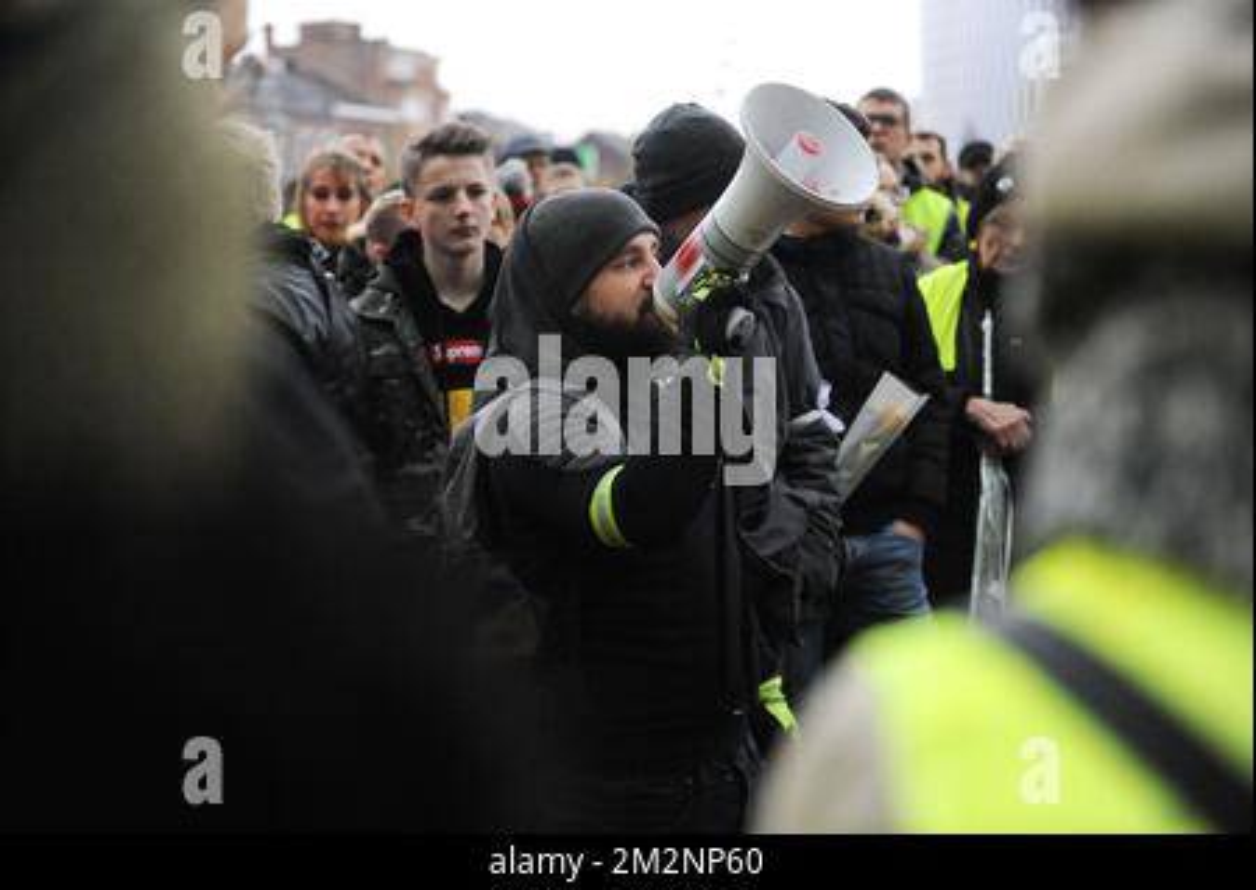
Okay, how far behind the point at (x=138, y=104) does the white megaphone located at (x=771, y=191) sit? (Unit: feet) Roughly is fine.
5 ft, approximately.
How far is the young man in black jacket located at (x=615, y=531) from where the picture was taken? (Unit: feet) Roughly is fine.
That's 12 ft.
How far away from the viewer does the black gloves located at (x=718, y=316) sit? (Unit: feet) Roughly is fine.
It's roughly 12 ft from the lens.
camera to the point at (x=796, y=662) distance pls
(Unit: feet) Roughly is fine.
Somewhere near 16 ft.
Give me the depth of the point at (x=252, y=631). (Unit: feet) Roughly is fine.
Estimated at 8 ft.
